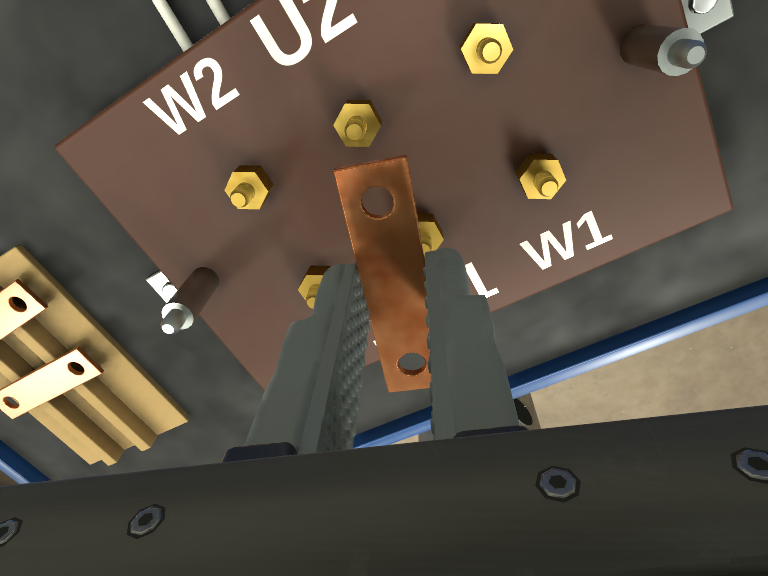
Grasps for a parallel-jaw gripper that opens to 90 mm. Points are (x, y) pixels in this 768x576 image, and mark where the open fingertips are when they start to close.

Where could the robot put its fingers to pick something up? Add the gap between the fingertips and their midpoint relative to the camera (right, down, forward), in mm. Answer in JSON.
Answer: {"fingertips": [[500, 205], [583, 144]], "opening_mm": 40, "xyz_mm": [66, -47, 210]}

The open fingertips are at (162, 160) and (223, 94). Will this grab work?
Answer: No

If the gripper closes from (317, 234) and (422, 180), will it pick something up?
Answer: No

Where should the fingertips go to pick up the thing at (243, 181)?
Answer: [[214, 151], [286, 215]]

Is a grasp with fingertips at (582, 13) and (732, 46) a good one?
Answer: Yes

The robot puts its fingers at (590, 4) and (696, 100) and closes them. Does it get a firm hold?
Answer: Yes

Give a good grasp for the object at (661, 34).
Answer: [[633, 86], [668, 4]]

